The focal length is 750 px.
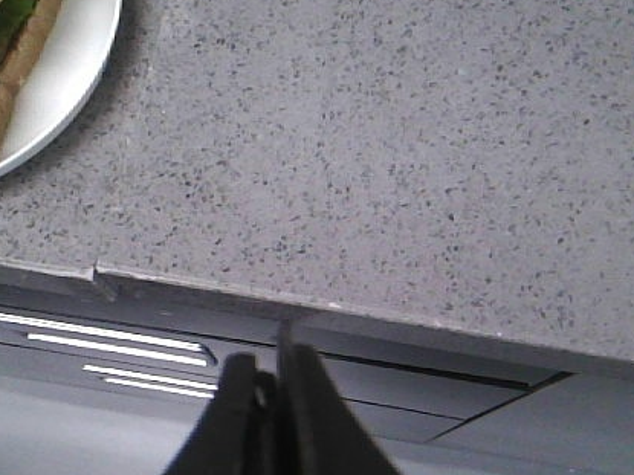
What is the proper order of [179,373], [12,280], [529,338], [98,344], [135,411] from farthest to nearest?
1. [135,411]
2. [179,373]
3. [98,344]
4. [12,280]
5. [529,338]

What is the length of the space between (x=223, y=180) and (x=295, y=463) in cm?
23.1

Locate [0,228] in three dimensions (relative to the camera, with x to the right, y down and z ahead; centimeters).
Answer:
(-13.0, -0.4, 30.1)

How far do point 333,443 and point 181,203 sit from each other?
0.754ft

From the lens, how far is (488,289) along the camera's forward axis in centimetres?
29.6

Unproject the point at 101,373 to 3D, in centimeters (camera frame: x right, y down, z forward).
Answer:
(-24.1, 15.2, 83.4)

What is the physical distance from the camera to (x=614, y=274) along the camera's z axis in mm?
298

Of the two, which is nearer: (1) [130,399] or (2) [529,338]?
(2) [529,338]

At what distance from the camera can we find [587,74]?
325 millimetres

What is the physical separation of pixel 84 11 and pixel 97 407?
0.960 meters

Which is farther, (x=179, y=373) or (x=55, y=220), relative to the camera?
(x=179, y=373)

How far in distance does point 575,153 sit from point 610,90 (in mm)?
33

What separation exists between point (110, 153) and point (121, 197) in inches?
0.83

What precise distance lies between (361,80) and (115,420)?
98.2 cm

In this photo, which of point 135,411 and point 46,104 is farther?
point 135,411

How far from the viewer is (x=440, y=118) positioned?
0.318 meters

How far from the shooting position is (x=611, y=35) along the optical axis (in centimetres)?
33.1

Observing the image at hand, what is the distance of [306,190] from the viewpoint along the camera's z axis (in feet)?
1.010

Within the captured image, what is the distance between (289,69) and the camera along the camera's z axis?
1.068 feet

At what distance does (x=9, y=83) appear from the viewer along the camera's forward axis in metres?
0.307

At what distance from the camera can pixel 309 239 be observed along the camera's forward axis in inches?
11.86

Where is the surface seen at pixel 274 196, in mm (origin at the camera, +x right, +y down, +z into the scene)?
(-18, -17, 307)

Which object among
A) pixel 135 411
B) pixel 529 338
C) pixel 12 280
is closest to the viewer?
pixel 529 338
